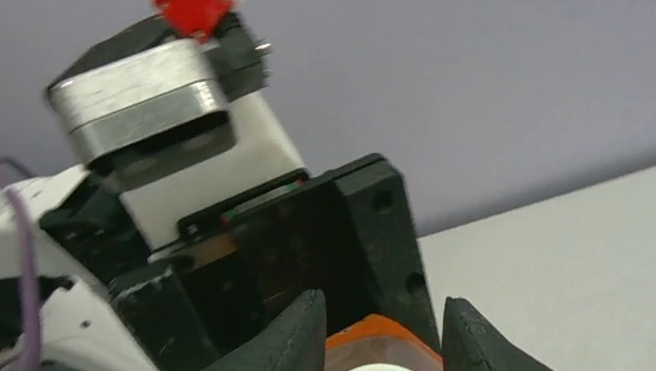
> Between the spot at [123, 280] and the spot at [419, 141], how far is it?
1: 294 mm
2: 1258 mm
3: 608 mm
4: 2600 mm
3
> From the spot at [180, 279], how far is the spot at [419, 66]?
1: 1114 mm
2: 546 mm
2
> I want to know how far the spot at [419, 66] is from the camera.
1: 352 mm
2: 181 mm
3: 682 mm
4: 94 mm
3
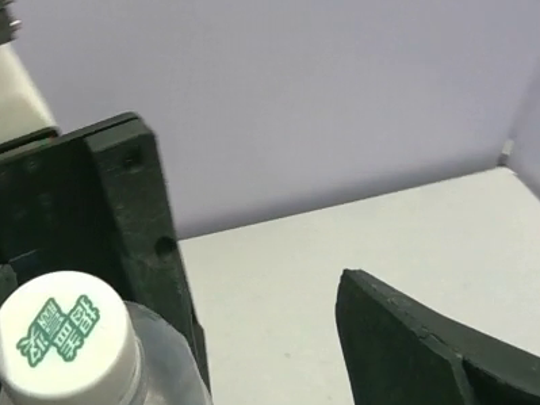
> Between the spot at [134, 61] and the spot at [180, 142], how far is it?
1: 652 mm
2: 138 mm
3: 300 mm
4: 1419 mm
2
> From the spot at [307, 396], how far is the spot at [367, 336]?
1: 237 mm
2: 380 mm
3: 607 mm
4: 148 mm
3
> I want to know how far the spot at [367, 336] is from the camera.
1: 82 mm
2: 129 mm
2
